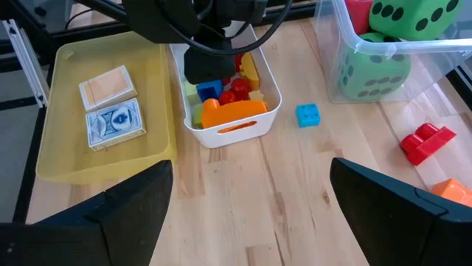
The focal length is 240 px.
Q1. If a conveyor moved the small blue block @ [308, 117] sideways until it reached the gripper, would it carry the small blue block @ [308, 117] left or right in the camera image?
A1. left

Q2. If the image is read out row by row starting from the top, is the orange block @ [218, 114] reached after the green block @ [410, 19]?
A2. yes

Q3. Using clock directions with 12 straight ahead, is the small blue block @ [308, 117] nearer 3 o'clock or 9 o'clock for someone in front of the camera facing it?
A3. 9 o'clock

Q4. Which would a vertical shutter slit moving right-to-left across the frame expose last, the green block @ [410, 19] or the orange block @ [218, 114]?
A4. the orange block

Q5. If the green block @ [410, 19] were spun around to face directly away from the orange block @ [218, 114], which side of the picture would it be facing, left or right?
A5. right

